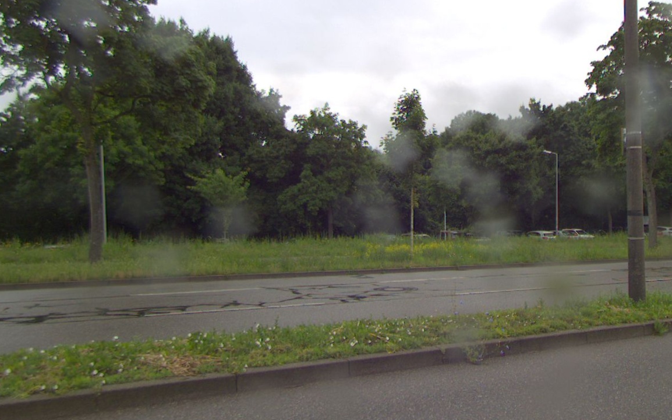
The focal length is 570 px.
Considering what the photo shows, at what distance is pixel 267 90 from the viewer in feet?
147

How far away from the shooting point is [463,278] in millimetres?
13724

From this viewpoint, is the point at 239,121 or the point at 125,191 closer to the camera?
the point at 125,191

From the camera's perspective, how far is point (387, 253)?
21.2 m

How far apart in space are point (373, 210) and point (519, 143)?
42.0 feet

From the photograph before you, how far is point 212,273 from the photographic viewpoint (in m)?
16.8

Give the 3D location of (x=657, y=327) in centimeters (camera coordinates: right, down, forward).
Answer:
(407, 143, 682)

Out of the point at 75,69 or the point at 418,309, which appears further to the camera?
the point at 75,69

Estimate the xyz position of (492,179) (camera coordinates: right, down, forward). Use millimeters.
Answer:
(12108, -2260, 43180)

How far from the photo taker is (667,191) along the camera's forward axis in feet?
182

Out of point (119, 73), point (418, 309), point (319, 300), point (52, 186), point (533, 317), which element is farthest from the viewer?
point (52, 186)

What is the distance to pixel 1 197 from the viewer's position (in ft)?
138

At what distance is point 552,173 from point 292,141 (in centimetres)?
2648

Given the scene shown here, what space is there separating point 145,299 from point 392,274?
7119 mm

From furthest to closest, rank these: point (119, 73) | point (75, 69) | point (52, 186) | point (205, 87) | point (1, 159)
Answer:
point (1, 159) → point (52, 186) → point (75, 69) → point (205, 87) → point (119, 73)

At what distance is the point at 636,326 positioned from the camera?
22.2 ft

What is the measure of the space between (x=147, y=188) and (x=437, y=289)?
2940cm

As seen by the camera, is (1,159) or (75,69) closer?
(75,69)

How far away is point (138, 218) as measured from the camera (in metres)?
43.0

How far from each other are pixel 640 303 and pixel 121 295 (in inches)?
364

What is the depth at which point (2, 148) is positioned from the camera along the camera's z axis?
38.9 meters

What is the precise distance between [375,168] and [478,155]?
879cm

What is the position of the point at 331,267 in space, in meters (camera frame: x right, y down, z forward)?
(-0.10, 1.74, 18.21)
